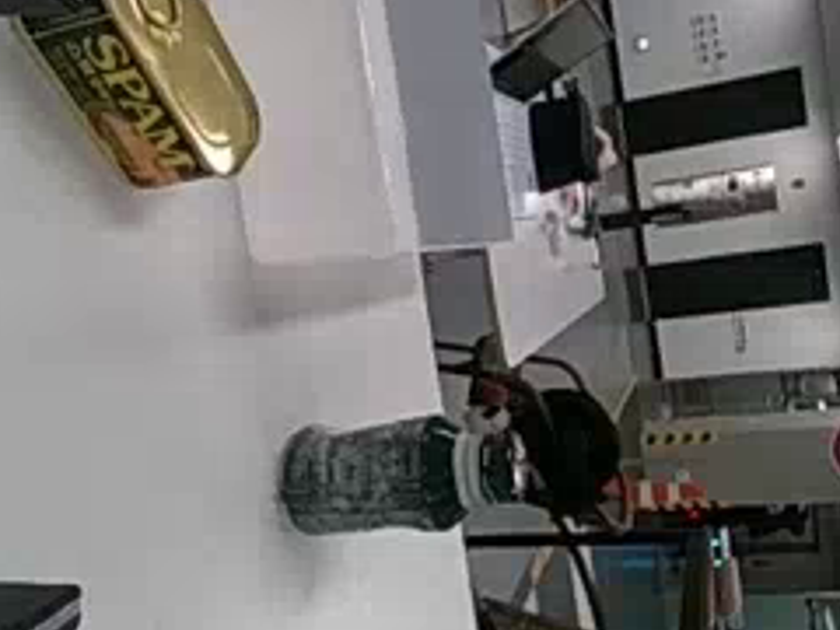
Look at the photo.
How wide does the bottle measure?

Around 5.5 cm, I'd say.

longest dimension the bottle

13.5 cm or so.

